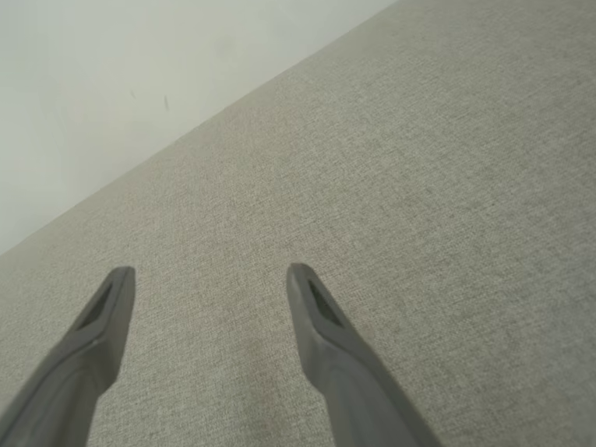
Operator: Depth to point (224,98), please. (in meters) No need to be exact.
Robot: 0.53 meters
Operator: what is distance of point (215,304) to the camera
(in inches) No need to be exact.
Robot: 8 inches
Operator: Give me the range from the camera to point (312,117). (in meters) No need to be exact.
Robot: 0.28 meters
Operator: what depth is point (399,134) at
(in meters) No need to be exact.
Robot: 0.22 meters
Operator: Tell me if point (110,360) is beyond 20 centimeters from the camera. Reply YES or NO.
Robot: NO
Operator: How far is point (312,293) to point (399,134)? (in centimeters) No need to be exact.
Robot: 15 centimeters
